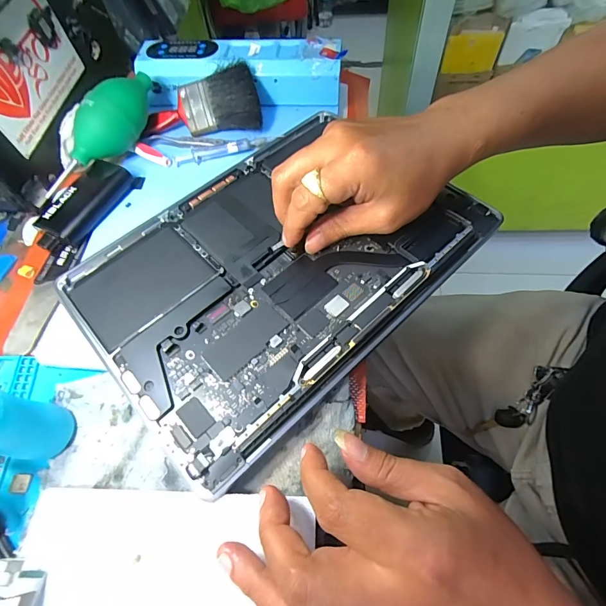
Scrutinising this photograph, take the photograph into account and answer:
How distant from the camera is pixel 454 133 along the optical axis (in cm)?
25.4

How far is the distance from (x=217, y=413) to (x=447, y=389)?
0.37 m

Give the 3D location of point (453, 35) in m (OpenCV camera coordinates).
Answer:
(0.296, -0.525, 0.733)

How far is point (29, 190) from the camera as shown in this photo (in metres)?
0.33

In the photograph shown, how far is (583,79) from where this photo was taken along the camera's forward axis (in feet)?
0.89

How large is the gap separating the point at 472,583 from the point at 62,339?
0.959 ft

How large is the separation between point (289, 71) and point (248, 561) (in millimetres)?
404

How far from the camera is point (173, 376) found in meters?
0.25

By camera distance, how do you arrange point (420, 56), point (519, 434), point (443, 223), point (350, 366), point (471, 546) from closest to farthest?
point (471, 546)
point (350, 366)
point (443, 223)
point (519, 434)
point (420, 56)

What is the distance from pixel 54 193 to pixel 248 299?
21.3cm

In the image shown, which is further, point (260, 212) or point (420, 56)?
point (420, 56)

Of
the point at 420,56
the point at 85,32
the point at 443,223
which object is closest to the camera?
the point at 443,223

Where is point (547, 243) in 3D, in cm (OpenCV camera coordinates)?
(81.5, -19.8, 124.5)

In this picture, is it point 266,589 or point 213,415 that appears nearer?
point 266,589

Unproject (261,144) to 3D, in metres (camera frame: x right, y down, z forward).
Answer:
(-0.040, -0.154, 0.362)

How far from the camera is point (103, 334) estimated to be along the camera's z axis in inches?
10.57

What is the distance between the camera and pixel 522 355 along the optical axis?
0.45 meters

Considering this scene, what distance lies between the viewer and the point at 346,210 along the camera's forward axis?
267 millimetres

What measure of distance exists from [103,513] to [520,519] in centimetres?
44.3

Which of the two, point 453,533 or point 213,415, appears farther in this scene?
point 213,415

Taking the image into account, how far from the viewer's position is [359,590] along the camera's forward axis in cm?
16.0

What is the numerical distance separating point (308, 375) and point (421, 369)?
1.063 feet

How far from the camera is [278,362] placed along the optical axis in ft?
0.81
